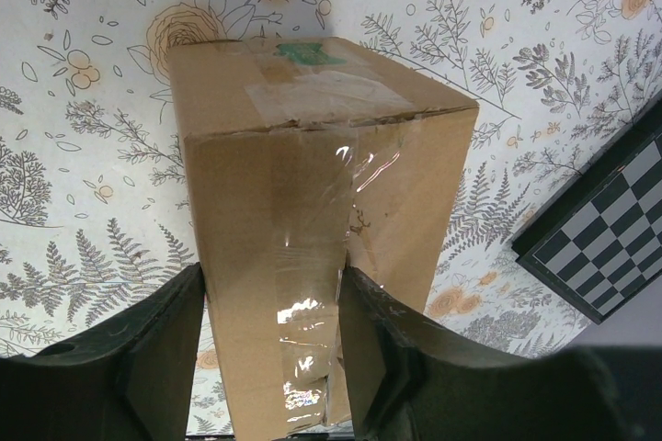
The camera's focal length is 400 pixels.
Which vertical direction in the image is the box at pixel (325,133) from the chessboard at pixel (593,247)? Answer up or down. up
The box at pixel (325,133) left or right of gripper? right
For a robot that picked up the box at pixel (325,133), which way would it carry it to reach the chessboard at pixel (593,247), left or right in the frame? right
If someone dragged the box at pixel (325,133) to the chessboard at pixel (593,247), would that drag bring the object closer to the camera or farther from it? farther
